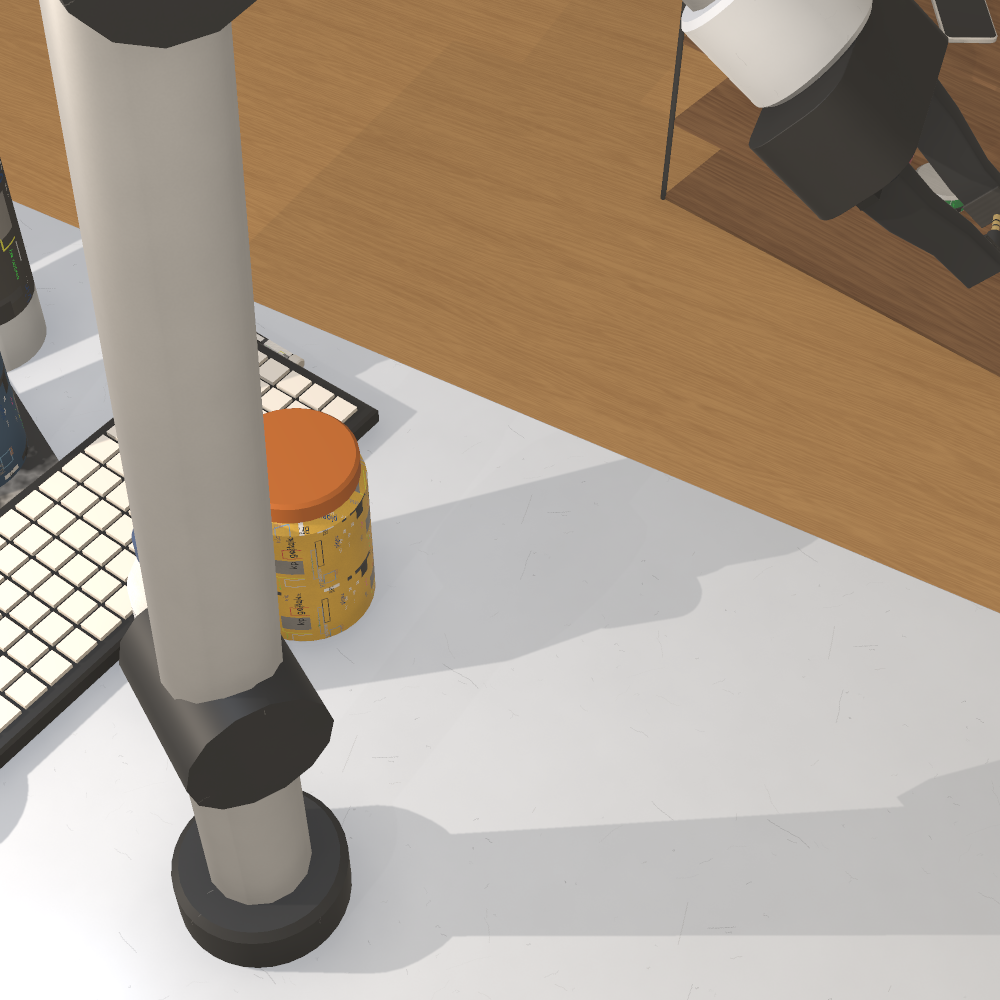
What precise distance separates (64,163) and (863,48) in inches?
82.14

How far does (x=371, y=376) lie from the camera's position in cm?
108.2

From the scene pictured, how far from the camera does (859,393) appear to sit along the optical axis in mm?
2285

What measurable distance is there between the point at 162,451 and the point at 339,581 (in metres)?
0.359

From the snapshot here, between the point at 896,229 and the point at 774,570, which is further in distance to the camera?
the point at 774,570

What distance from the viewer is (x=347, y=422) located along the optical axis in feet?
3.395

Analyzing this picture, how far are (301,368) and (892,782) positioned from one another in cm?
45.3

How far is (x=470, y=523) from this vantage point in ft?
3.288

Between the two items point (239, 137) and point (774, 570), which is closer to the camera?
point (239, 137)

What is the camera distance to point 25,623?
927mm

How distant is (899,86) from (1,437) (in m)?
0.564

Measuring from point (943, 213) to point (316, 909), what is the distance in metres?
0.443

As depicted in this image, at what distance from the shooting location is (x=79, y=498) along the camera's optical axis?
3.240ft

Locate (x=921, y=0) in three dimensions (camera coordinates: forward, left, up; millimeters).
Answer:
(2153, -555, 657)

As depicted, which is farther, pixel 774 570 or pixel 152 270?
pixel 774 570

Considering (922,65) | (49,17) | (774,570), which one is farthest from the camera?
(774,570)

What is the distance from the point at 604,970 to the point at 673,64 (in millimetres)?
2207

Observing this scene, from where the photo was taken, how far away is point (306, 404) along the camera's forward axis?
1.044 m

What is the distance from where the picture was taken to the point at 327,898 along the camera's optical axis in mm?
804

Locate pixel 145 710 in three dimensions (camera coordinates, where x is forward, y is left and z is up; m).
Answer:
(0.694, 0.150, -0.089)

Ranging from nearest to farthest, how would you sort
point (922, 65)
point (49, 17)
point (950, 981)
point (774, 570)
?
point (49, 17), point (922, 65), point (950, 981), point (774, 570)

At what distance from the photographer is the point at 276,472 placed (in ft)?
2.841

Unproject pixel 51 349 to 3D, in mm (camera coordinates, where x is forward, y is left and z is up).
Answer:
(1095, 300, 101)
